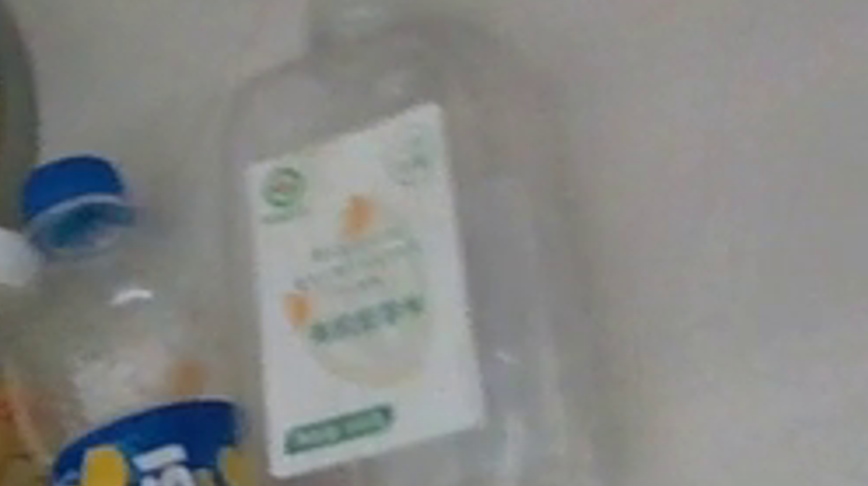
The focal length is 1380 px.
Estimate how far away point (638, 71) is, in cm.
39.6
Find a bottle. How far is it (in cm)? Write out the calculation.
Location: (404, 295)
Edge pixels: (240, 303), (568, 249)
Size in the image = sqrt((568 - 240)^2 + (303 - 249)^2) = 332 px
Real size ≈ 8.7 cm
Distance = focal length * real size / size in the image = 1380 * 8.7 / 332 = 36.2 cm
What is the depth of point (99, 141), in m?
0.467
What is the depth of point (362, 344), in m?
0.344
